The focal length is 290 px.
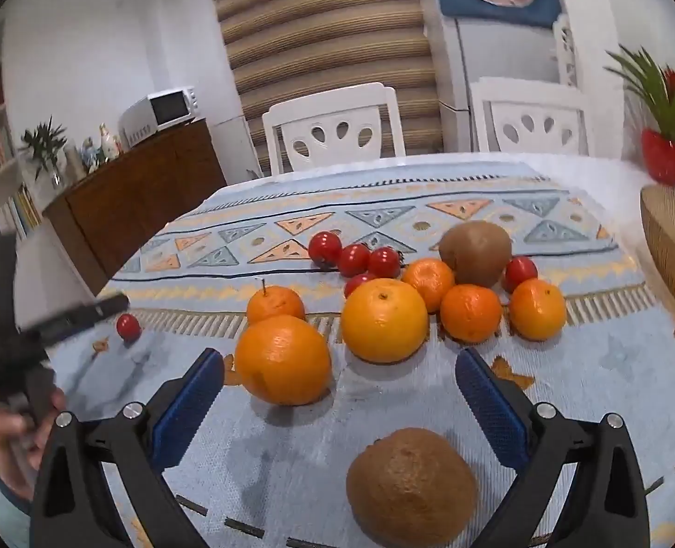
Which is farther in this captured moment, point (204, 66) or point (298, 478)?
point (204, 66)

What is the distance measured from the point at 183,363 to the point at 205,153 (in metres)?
1.780

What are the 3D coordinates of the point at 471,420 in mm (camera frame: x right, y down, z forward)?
(76, 84, 136)

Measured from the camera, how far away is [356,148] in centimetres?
69.1

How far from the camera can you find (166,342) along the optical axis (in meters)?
0.240

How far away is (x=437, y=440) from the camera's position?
10.1cm

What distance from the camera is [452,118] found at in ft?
3.422

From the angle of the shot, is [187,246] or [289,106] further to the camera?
[289,106]

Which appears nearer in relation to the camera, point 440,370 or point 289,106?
point 440,370

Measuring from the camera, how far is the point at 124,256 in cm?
106.4

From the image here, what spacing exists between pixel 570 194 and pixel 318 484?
43.0 centimetres

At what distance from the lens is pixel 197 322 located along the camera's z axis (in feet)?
0.837

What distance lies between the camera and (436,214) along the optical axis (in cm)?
31.3

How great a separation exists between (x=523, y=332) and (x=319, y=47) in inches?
73.32

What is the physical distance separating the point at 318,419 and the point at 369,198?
296mm

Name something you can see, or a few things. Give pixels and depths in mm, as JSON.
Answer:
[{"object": "kiwi", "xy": [411, 486], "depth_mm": 81}]

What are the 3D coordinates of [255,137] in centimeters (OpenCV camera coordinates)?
(-57.4, -95.4, 178.2)

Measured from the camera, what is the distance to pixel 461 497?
7.7 cm
